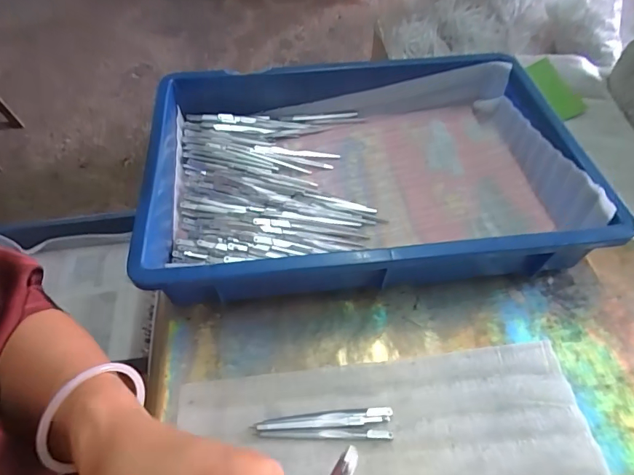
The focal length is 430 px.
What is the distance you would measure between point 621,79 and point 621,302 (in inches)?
13.46

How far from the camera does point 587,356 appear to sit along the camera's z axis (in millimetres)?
384

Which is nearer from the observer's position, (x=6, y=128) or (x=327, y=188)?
(x=327, y=188)

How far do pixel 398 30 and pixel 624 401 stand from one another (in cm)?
93.0

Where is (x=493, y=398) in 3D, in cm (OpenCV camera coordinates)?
(14.4, 13.1, 35.7)

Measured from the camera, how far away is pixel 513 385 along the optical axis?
0.363 meters

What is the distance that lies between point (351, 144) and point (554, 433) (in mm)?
359

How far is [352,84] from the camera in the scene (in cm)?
52.5

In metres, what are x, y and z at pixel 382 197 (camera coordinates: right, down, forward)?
(0.073, -0.045, 0.480)

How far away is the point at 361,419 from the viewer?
1.121 feet

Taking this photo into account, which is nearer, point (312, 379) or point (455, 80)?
point (312, 379)

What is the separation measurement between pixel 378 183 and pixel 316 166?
0.250 ft

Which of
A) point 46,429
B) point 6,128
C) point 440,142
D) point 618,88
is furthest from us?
point 6,128

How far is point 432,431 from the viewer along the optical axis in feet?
1.120

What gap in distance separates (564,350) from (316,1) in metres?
1.876

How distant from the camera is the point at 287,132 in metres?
0.530

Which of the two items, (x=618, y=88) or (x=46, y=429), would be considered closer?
(x=46, y=429)

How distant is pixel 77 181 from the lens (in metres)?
1.296

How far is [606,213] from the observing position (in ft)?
1.244

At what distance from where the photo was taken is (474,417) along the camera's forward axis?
1.141 ft

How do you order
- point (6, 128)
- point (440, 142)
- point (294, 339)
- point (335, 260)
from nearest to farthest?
point (335, 260) → point (294, 339) → point (440, 142) → point (6, 128)

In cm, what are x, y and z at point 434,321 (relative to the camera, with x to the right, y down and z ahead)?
(10.8, 7.7, 40.1)

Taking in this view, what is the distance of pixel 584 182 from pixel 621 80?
0.928ft
